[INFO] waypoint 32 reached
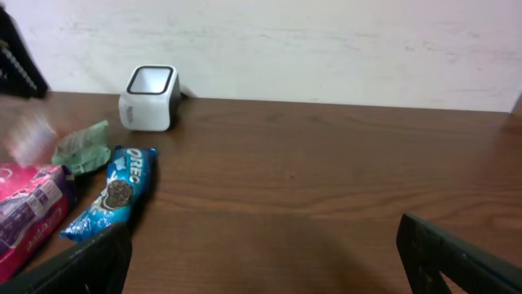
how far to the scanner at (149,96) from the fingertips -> roughly 0.418 meters
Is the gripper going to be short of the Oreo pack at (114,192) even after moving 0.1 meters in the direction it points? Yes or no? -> yes
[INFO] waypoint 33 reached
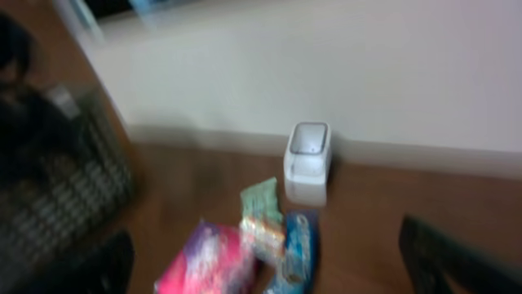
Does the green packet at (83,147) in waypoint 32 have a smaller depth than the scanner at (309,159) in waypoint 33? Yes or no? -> yes
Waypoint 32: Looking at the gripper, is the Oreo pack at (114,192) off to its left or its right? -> left
